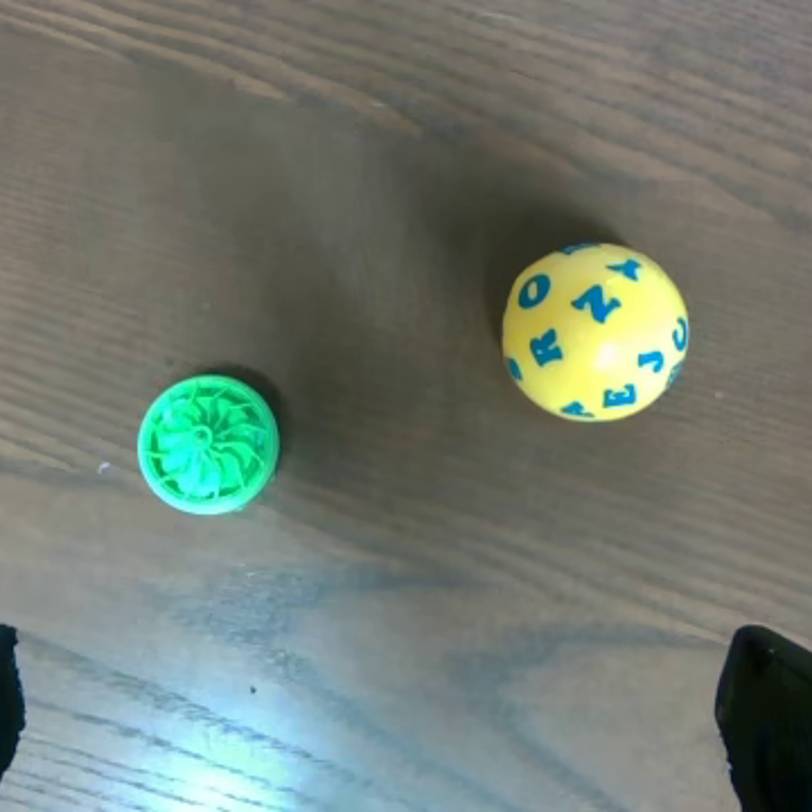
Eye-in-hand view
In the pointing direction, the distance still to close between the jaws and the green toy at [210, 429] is 0.17 m.
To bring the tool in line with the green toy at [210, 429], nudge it left.
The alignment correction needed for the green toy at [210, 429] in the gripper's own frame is 0.05 m to the left and 0.05 m down.
